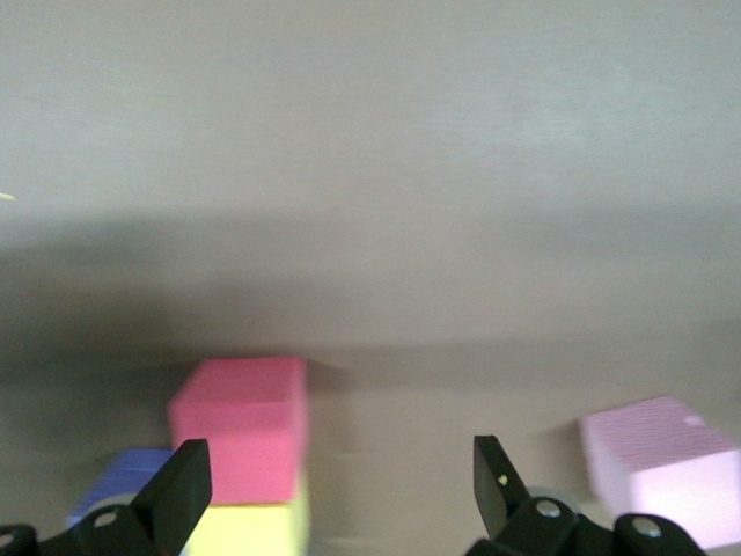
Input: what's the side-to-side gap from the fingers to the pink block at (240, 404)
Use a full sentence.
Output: Measured sideways from the fingers, the position of the pink block at (240, 404) is 2 inches left.
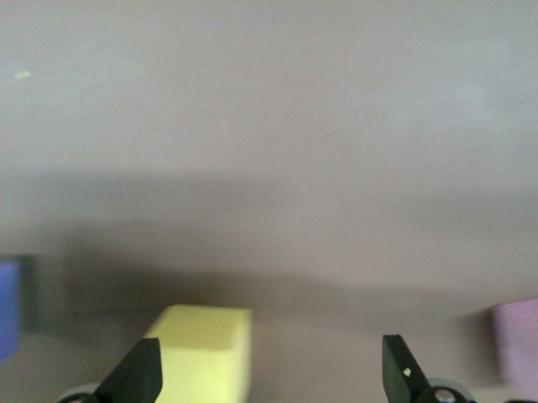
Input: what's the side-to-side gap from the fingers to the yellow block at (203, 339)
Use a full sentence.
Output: Measured sideways from the fingers, the position of the yellow block at (203, 339) is 2 inches left.
